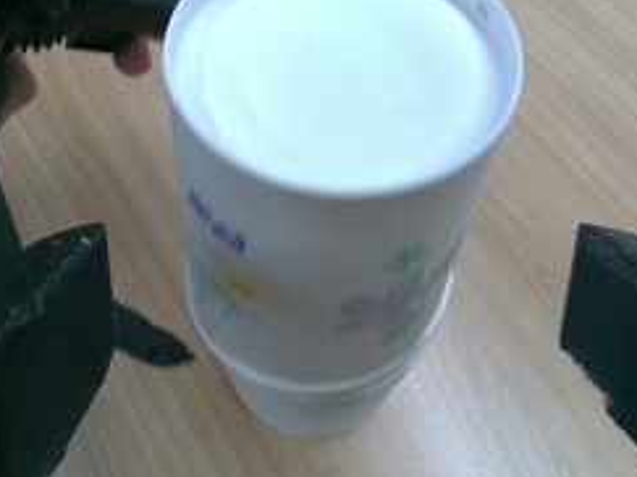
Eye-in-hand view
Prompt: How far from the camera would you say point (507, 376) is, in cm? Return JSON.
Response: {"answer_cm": 25.5}

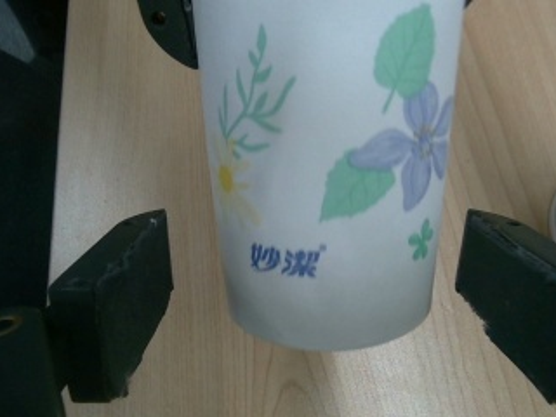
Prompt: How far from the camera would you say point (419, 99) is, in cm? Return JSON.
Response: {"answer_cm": 6.4}

